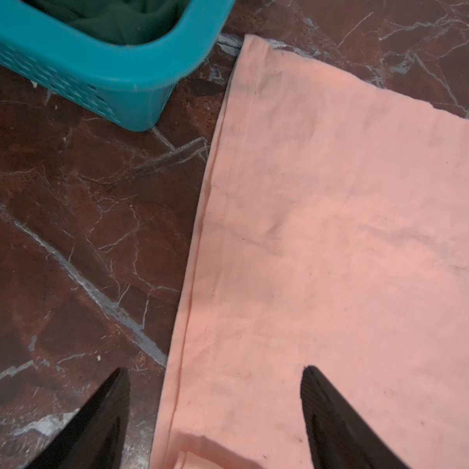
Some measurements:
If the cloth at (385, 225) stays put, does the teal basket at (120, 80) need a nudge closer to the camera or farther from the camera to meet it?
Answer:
Farther
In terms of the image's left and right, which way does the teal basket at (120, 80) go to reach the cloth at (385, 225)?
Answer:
Right
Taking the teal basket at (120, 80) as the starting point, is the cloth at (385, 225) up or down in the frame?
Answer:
Down
